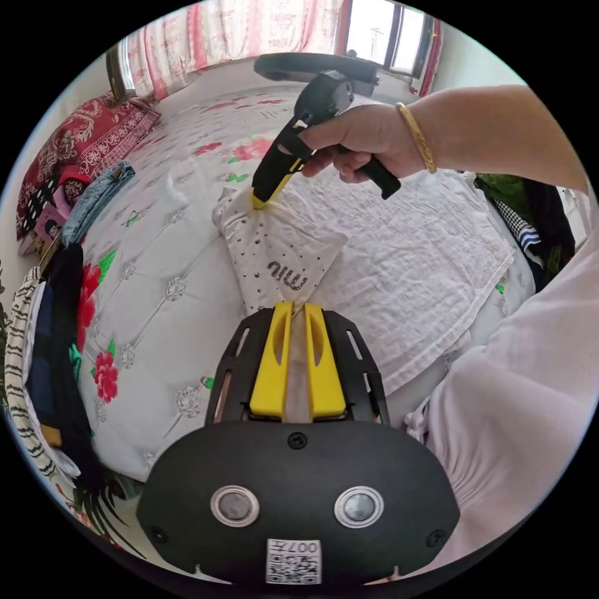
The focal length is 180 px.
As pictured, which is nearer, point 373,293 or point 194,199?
point 373,293

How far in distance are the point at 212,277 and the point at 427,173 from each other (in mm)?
537

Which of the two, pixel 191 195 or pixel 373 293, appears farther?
pixel 191 195

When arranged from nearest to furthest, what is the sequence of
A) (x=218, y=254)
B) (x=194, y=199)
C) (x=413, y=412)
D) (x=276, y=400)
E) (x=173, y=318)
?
1. (x=276, y=400)
2. (x=413, y=412)
3. (x=173, y=318)
4. (x=218, y=254)
5. (x=194, y=199)

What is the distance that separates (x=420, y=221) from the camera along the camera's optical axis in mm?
242

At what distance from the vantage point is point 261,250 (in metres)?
0.21

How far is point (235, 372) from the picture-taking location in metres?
0.07

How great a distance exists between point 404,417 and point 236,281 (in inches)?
9.95

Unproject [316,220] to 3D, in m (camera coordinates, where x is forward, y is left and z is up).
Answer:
(0.236, -0.021, 0.120)

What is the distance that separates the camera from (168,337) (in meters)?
0.18

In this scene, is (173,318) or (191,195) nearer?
(173,318)

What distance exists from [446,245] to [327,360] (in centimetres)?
30.5

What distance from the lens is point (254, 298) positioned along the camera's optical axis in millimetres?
192

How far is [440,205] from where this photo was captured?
0.26 metres

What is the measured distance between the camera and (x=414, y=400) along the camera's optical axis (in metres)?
0.15

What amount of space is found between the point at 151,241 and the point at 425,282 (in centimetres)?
43.9

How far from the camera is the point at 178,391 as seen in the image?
0.15 m

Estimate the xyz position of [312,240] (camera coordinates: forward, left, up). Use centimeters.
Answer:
(21.7, -1.5, 8.1)

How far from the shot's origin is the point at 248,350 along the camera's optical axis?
8.4 centimetres

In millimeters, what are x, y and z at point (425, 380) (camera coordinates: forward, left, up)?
(161, -143, -89)

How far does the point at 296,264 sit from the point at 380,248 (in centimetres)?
12.0

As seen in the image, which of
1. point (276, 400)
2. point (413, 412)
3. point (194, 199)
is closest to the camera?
point (276, 400)

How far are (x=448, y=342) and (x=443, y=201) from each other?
318 mm
